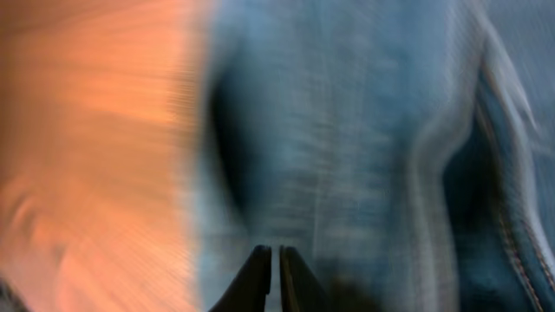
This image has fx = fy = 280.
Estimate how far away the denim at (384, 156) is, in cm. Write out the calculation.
Physical size ≈ 23.8 cm
Edge pixels: (199, 156), (533, 156)
Size in the image = 533 − 199 = 334 px
Depth = focal length × physical size / size in the image = 280 × 23.8 / 334 = 20.0 cm
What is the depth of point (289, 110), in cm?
21.4
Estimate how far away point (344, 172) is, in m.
0.19
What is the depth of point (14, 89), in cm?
51.7
